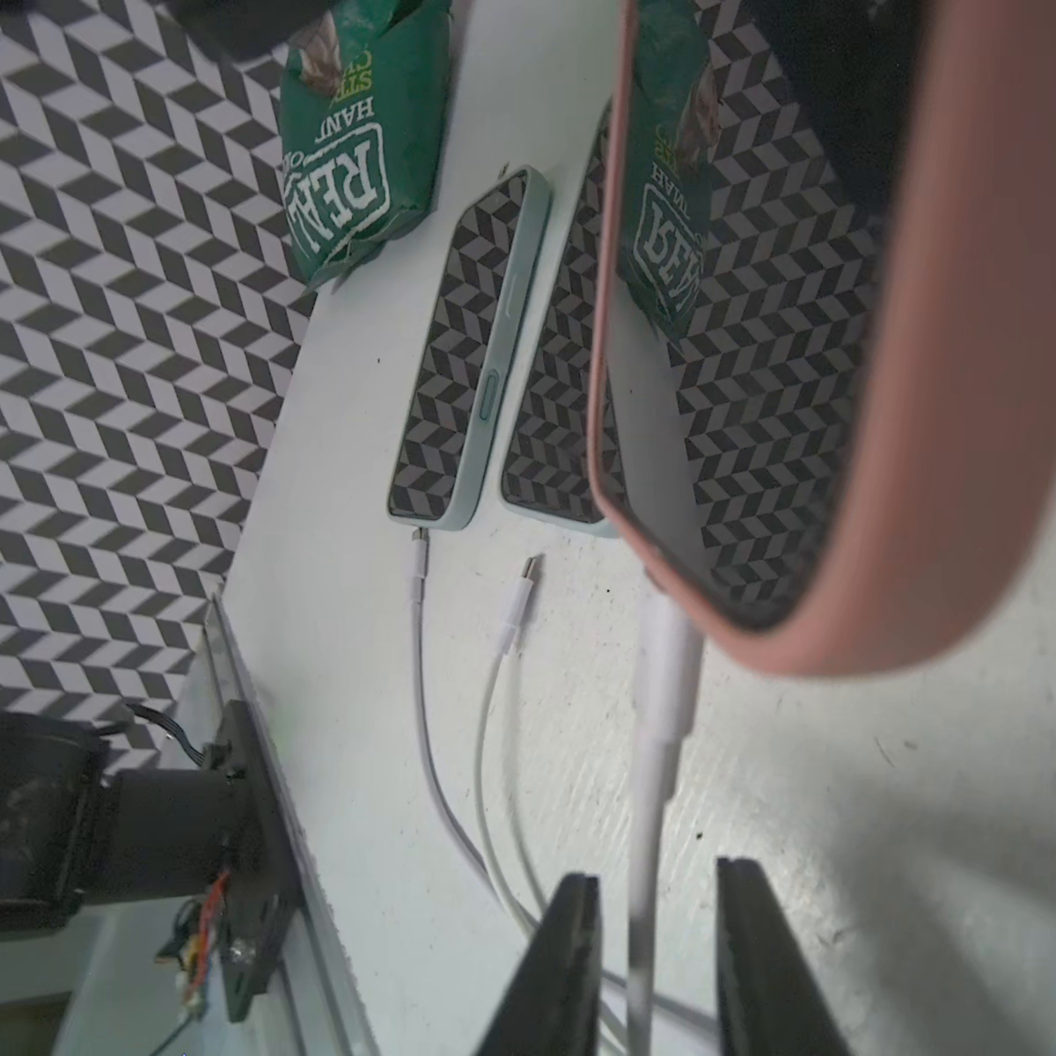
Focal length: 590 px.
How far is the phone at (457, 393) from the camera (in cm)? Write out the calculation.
Physical size ≈ 14.4 cm
Opposite edges: (425, 527), (511, 172)
Size in pixels = √((511 - 425)² + (527 - 172)²) = 365 px
Depth = focal length × physical size / size in pixels = 590 × 14.4 / 365 = 23.3 cm
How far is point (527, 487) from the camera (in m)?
0.199
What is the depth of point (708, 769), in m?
0.134
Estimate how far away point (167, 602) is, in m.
0.543
